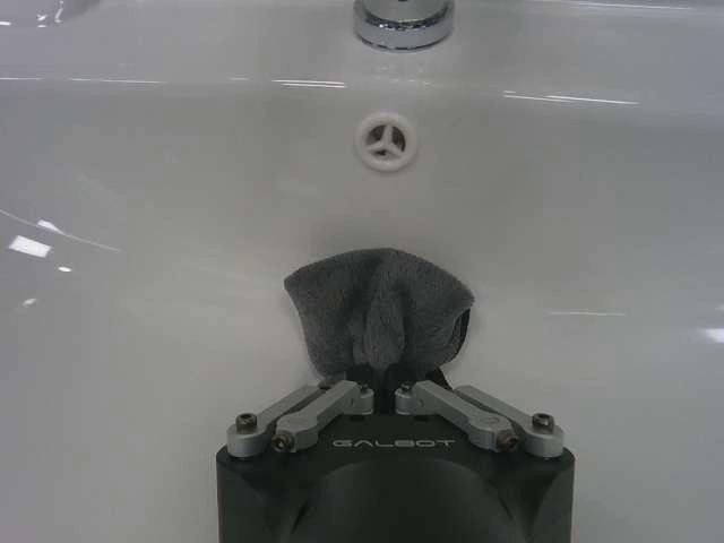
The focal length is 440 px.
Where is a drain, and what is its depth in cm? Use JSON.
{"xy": [386, 140], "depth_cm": 20.1}
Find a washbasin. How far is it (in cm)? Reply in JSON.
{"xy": [182, 158], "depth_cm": 21.8}
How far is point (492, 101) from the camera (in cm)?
19.2
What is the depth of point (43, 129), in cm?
21.5
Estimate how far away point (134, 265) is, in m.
0.245
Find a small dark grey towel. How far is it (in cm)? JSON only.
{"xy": [378, 308], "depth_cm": 18.9}
